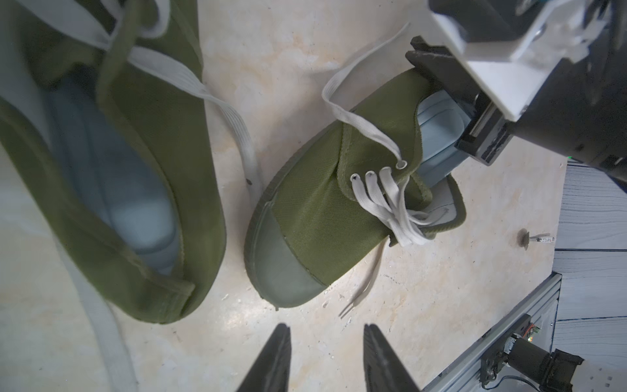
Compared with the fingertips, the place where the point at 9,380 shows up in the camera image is lower.
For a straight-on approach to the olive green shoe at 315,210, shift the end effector 0.4 cm left and 1.2 cm up.
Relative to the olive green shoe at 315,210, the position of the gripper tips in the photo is lower.
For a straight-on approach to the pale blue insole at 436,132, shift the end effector 9.0 cm right and 6.0 cm up.
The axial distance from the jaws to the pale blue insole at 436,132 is 11.3 cm.
